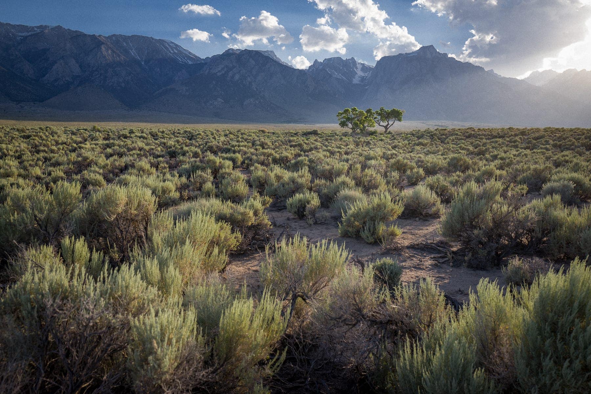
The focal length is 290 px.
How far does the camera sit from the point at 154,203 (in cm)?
559

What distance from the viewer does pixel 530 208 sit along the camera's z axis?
5.26 meters

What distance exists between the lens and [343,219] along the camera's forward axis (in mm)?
5617

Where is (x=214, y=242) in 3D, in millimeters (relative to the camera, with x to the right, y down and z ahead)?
(-1158, 646, 4141)

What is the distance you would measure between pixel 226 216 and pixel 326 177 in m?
5.98

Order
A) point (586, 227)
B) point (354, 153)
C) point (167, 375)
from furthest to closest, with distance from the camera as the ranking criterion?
1. point (354, 153)
2. point (586, 227)
3. point (167, 375)

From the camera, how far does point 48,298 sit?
5.61 ft

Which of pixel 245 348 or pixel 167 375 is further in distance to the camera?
pixel 245 348

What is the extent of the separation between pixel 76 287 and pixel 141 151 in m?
16.2

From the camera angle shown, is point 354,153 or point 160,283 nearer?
point 160,283

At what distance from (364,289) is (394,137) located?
34748mm

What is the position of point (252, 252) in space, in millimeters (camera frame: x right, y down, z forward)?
(-732, 964, 4984)

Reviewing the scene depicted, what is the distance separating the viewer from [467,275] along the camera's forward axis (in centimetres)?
408

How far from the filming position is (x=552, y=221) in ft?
14.9

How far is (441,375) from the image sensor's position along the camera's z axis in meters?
1.59

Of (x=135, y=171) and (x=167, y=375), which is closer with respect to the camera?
(x=167, y=375)

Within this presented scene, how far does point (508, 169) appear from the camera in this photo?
11.8 m

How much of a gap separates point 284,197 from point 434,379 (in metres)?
6.79

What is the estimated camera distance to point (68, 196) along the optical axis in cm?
430

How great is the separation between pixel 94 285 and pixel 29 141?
72.7 feet

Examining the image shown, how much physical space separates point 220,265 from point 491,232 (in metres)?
4.14

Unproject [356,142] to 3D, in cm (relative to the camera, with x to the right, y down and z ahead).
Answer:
(553, -502, 2641)

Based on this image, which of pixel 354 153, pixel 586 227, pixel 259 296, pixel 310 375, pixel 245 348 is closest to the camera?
pixel 245 348
